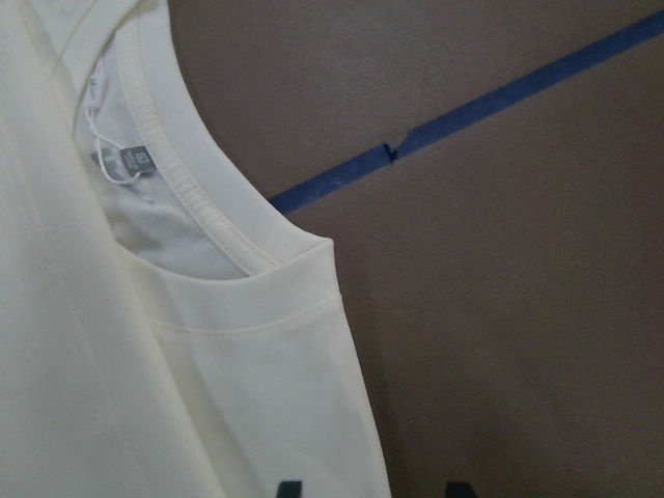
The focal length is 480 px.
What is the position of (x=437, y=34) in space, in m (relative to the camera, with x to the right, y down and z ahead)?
(0.048, -0.098, 0.222)

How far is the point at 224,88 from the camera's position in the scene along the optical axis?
226 mm

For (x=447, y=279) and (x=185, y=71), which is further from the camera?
(x=185, y=71)

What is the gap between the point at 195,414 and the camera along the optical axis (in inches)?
7.21

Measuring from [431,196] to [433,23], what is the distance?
0.088 meters

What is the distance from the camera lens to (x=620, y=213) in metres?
0.188

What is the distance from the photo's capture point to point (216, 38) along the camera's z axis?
0.773 feet

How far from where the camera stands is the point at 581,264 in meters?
0.184

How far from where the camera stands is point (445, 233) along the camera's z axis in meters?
0.193

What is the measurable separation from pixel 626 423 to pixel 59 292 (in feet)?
0.738

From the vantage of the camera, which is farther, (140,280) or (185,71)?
(185,71)

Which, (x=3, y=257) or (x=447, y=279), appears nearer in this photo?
(x=447, y=279)

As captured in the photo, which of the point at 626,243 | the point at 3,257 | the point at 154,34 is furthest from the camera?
the point at 154,34

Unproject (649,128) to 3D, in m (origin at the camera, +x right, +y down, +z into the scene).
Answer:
(0.131, -0.049, 0.197)

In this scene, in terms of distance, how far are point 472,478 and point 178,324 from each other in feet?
0.407

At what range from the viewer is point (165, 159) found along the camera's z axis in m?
0.217

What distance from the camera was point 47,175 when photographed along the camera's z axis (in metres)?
0.222

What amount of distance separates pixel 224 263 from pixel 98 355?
0.205ft

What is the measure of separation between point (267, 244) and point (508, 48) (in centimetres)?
13.9

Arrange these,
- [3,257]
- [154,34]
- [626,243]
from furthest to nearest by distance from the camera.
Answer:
[154,34] > [3,257] > [626,243]

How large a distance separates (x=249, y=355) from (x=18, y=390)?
9.6cm

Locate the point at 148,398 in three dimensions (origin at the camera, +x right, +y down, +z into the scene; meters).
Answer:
(-0.071, 0.059, 0.185)

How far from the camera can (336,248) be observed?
0.197 meters
